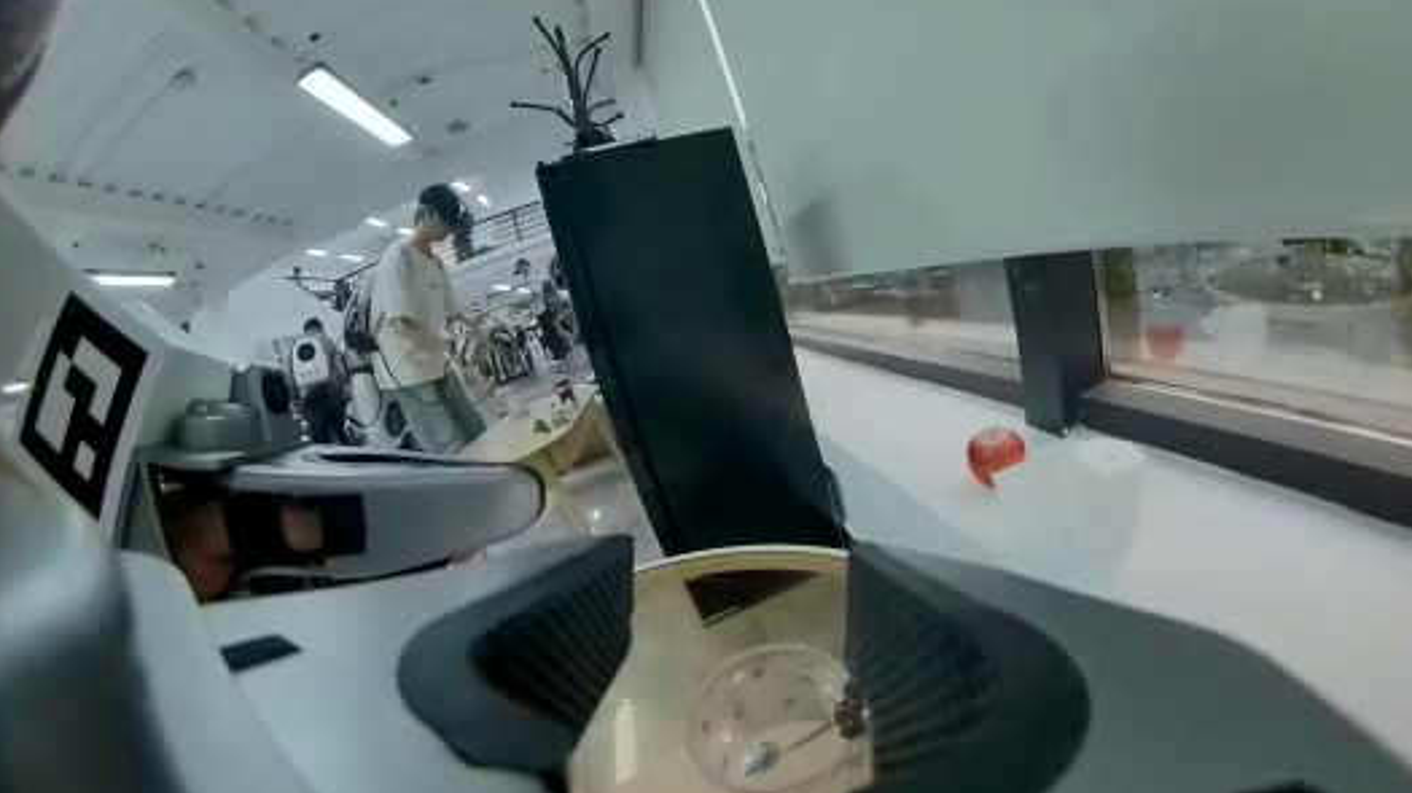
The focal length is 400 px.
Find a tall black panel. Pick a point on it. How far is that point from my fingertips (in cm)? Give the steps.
Where the fingertips would meet: at (715, 539), depth ~ 10.7 cm
Tall black panel: at (676, 337), depth ~ 78.7 cm
Forward = object depth - fingertip depth = 78.7 - 10.7 = 68.0 cm
Right of the fingertips ~ -11.8 cm
Down from the fingertips ~ -7.5 cm
Distance = sqrt(forward**2 + right**2 + down**2) = sqrt(68.0**2 + (-11.8)**2 + (-7.5)**2) = 69.4 cm
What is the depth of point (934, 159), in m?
0.559
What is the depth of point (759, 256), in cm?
81.5
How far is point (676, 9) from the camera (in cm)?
148.3
